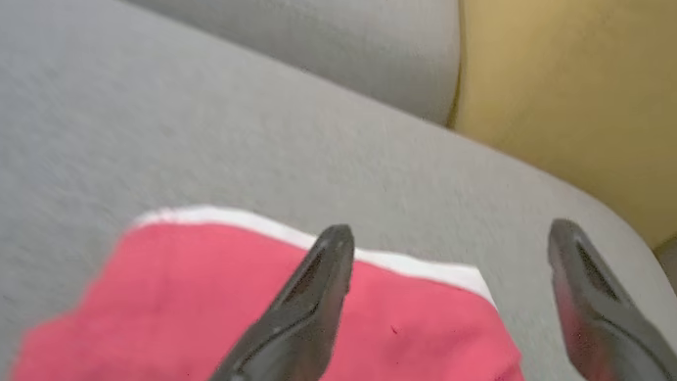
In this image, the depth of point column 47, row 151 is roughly 0.217 m.
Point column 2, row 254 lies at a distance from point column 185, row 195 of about 0.064 m.
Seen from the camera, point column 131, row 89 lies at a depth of 0.257 m.
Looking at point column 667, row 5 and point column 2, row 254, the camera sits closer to point column 2, row 254.
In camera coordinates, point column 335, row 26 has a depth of 0.436 m.
